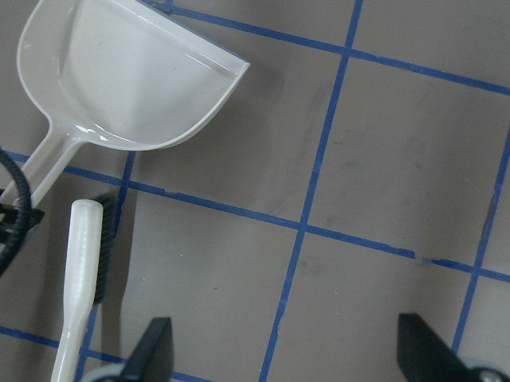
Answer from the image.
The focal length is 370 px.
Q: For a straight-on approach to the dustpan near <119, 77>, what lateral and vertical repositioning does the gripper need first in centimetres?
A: Left by 19.3 cm, up by 17.6 cm.
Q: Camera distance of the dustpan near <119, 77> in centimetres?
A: 48.3 cm.
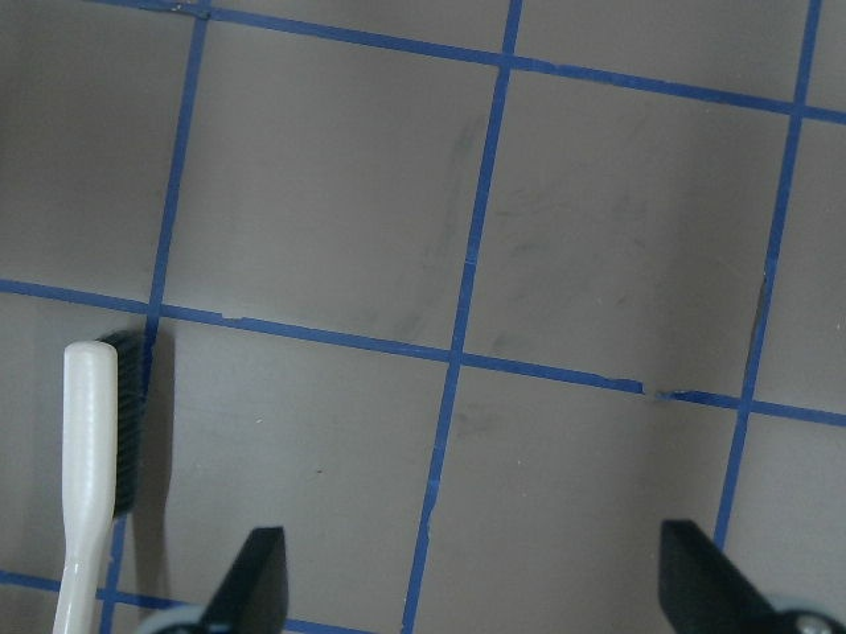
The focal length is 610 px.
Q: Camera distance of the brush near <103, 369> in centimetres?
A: 43.5 cm.
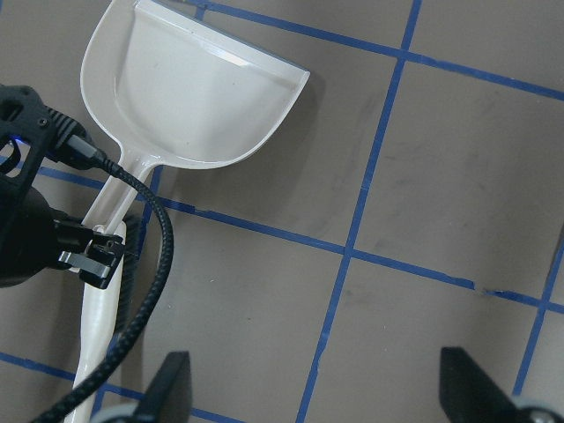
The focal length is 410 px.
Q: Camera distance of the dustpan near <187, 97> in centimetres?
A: 47.9 cm.
